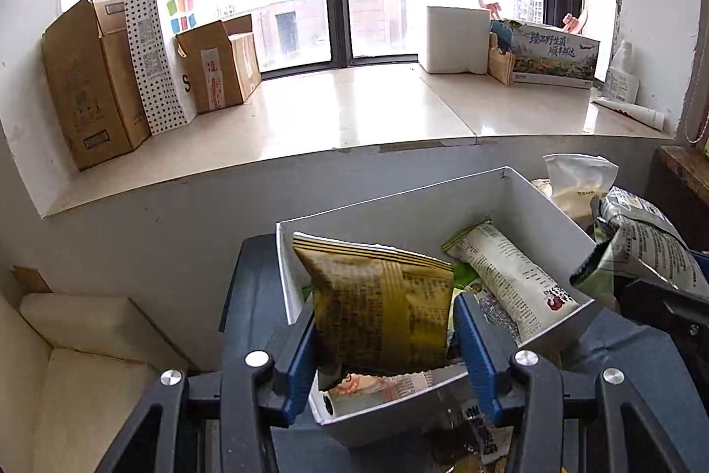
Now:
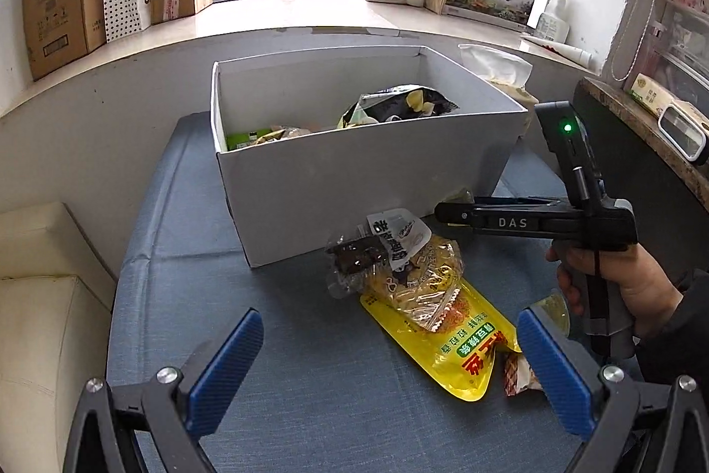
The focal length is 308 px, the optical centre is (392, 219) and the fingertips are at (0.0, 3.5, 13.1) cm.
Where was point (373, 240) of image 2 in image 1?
[465, 430]
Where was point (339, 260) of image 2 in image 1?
[433, 447]
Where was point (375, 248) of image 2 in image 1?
[468, 444]
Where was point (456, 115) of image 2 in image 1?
[555, 323]
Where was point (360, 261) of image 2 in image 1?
[454, 454]
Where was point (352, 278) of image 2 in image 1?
[445, 467]
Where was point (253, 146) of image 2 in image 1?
[356, 412]
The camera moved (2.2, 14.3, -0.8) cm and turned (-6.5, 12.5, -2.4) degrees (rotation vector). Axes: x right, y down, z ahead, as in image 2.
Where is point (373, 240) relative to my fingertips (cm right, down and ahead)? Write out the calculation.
Same point in image 1: (465, 430)
Lens distortion: too large to triangulate
Estimated depth: about 25.4 cm
Right of the camera = (x - centre x) * depth / focal length = (373 - 392) * 25.4 / 308 = -1.6 cm
Down from the camera = (y - centre y) * depth / focal length = (240 - 219) * 25.4 / 308 = 1.7 cm
Offset = (right, down, depth) - fingertips = (-1.6, 1.7, 25.4) - (0.0, 3.5, 13.1) = (-1.6, -1.8, 12.3) cm
Would closing now pinch that exact spot? no
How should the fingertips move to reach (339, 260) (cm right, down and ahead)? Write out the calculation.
Same point in image 1: (433, 447)
Lens distortion: too large to triangulate
Estimated depth: about 24.1 cm
Right of the camera: about -4.3 cm
Down from the camera: about 3.2 cm
Offset = (right, down, depth) - fingertips = (-4.3, 3.2, 24.1) - (0.0, 3.5, 13.1) = (-4.3, -0.3, 11.0) cm
Would closing now pinch that exact spot? no
